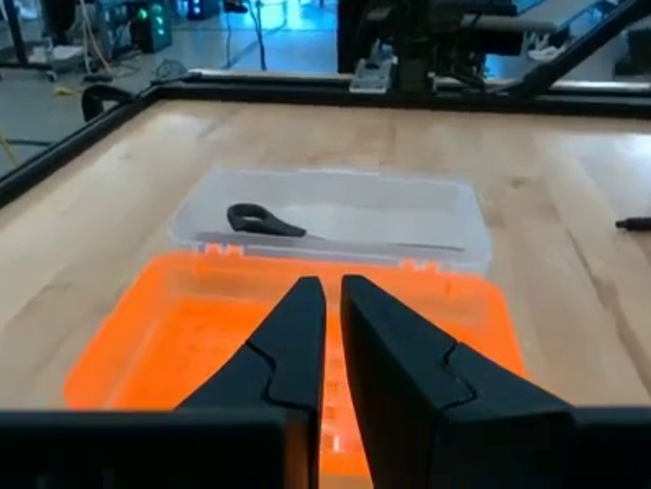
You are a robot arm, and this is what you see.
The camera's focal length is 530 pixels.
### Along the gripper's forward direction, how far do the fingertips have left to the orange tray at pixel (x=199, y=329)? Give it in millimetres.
About 180 millimetres.

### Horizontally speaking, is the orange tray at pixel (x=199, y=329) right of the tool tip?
No.

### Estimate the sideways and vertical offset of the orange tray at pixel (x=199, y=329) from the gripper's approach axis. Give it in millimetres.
Left 59 millimetres, then down 130 millimetres.

